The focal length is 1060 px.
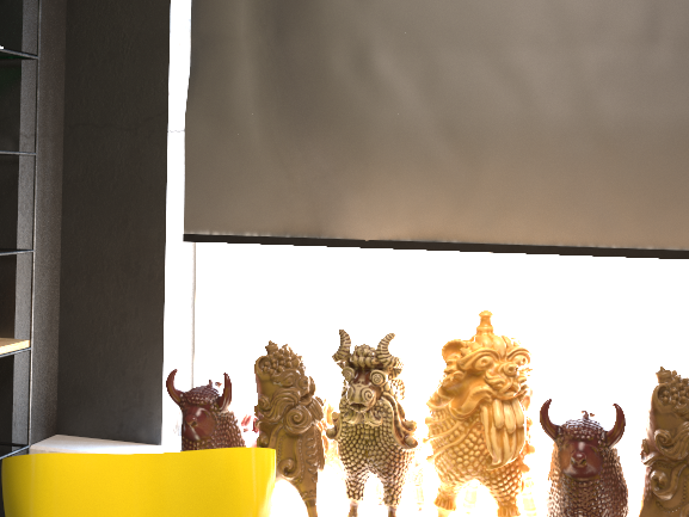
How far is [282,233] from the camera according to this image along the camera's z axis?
12.2ft

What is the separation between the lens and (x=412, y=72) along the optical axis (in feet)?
11.7

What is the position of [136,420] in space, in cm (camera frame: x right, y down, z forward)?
(-76, 59, 391)

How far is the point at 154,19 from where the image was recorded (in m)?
3.80

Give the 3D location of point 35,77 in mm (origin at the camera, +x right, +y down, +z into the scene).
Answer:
(-1119, -653, 3719)

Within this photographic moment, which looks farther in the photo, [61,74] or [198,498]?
[61,74]

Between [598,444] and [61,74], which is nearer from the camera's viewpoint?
[598,444]

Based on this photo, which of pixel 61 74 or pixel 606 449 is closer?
pixel 606 449

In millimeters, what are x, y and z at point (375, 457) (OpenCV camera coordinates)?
(84, 553, 3049)

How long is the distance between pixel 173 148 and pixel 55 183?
47 centimetres

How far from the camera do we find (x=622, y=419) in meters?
2.78

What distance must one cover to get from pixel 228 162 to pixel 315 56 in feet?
1.62

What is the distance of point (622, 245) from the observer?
3.42m

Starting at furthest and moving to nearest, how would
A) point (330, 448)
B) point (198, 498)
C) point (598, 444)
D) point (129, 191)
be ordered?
point (129, 191), point (330, 448), point (598, 444), point (198, 498)

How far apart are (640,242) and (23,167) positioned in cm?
211

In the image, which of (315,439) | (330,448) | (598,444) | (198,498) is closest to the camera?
(198,498)

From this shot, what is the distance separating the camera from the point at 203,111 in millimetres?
3767

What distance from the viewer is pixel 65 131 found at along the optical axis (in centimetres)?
393

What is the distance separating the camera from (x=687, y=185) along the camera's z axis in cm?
336

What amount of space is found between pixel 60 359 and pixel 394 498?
5.05ft

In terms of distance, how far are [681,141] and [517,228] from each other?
575 millimetres

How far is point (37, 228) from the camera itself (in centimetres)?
380

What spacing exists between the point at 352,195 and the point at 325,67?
45 centimetres
